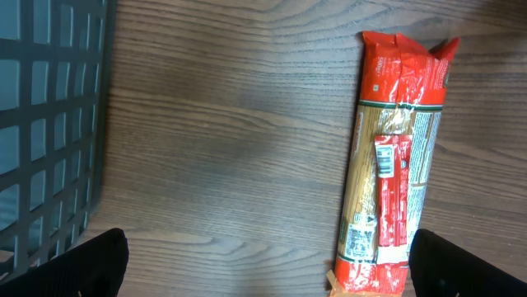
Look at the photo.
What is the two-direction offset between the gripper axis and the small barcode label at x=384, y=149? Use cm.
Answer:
right: 11.6 cm / down: 4.1 cm
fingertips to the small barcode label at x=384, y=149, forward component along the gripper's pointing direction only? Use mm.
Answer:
161 mm
